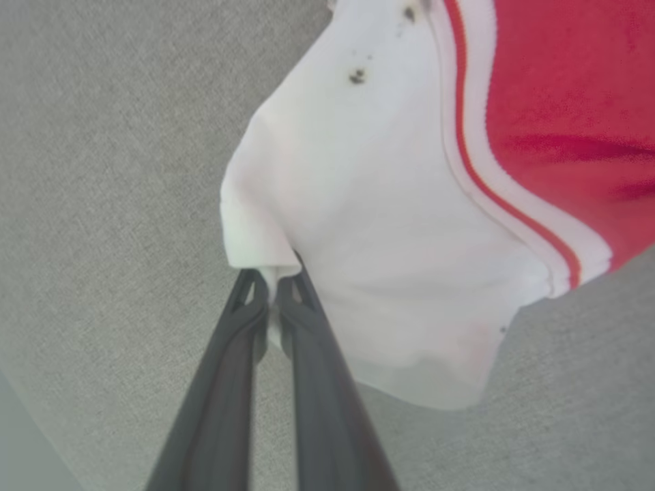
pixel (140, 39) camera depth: 159 mm
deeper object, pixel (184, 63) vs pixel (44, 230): Pixel (44, 230)
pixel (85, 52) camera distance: 166 mm
